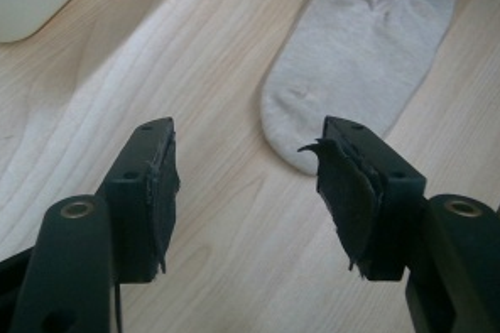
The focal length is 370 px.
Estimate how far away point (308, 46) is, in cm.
22.7
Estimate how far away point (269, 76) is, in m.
0.219
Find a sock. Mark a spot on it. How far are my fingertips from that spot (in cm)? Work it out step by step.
Where the fingertips would meet: at (255, 158), depth ≈ 11.2 cm
Sock: at (353, 63), depth ≈ 22.9 cm
Ahead = object depth − fingertip depth = 22.9 − 11.2 = 11.7 cm
Right of the fingertips ≈ 7.2 cm
Down from the fingertips ≈ -5.8 cm
Distance = √(ahead² + right² + down²) = √(11.7² + 7.2² + (-5.8)²) = 14.9 cm
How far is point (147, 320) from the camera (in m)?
0.185
